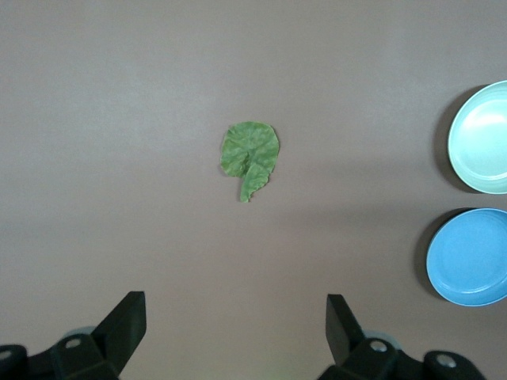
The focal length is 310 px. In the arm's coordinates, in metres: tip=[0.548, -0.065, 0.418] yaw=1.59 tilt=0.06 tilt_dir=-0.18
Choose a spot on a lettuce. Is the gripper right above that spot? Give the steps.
Lettuce: pixel (250, 157)
Going straight down, the gripper lands at: (253, 193)
Gap right in the picture ≈ -0.004 m
Gap up in the picture ≈ 0.066 m
Picture right, in the arm's axes = (cos(yaw), sin(yaw)) = (cos(1.59), sin(1.59)) = (-0.019, 1.000)
Picture up, in the arm's axes = (-sin(yaw), cos(yaw)) = (-1.000, -0.019)
Move = gap right * picture right + gap up * picture up = -0.004 * (-0.019, 1.000) + 0.066 * (-1.000, -0.019) = (-0.066, -0.005) m
Target = tip + move = (0.548, -0.065) + (-0.066, -0.005) = (0.482, -0.070) m
Distance to move = sqrt((-0.066)^2 + (-0.005)^2) = 0.066 m
Lined up (within 0.02 m)? 0.066 >= 0.02, so no
